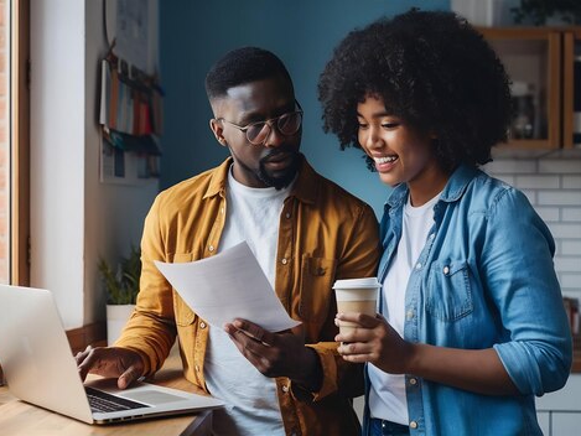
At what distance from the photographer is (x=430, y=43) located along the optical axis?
182 centimetres

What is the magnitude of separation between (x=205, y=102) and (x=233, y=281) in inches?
92.3

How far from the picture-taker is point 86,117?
294 cm

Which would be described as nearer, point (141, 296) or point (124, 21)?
point (141, 296)

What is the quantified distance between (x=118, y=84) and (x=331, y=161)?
1.10 meters

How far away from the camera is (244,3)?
3968 mm

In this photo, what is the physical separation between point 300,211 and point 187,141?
6.45 feet

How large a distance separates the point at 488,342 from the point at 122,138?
6.17 ft

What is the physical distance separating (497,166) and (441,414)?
2.36 m

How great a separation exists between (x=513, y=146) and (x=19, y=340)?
2282 mm

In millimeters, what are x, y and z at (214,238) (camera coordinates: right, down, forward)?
(-173, 47, 2101)

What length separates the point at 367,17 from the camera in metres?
3.95

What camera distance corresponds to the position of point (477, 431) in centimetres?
174

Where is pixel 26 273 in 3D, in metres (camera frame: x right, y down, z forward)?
(-0.84, 0.18, 2.91)

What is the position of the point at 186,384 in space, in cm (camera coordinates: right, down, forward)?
(-24, 39, 214)

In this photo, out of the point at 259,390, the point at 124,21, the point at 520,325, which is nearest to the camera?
the point at 520,325

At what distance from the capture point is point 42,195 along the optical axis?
2929 millimetres

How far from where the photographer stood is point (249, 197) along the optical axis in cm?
213

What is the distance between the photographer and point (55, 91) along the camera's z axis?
9.60 feet

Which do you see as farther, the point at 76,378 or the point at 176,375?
the point at 176,375

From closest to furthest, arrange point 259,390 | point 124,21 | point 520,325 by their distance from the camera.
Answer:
point 520,325 < point 259,390 < point 124,21

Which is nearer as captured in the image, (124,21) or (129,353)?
(129,353)

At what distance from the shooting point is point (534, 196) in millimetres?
3970
